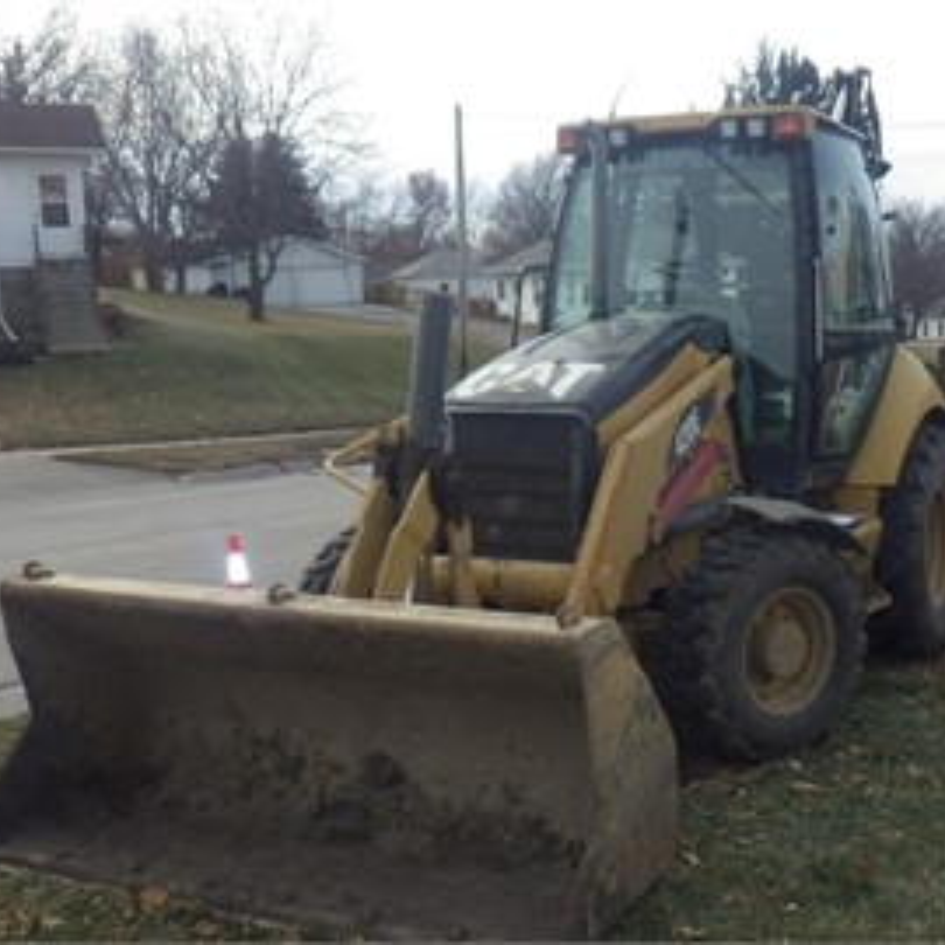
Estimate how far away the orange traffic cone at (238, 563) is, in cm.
760.5
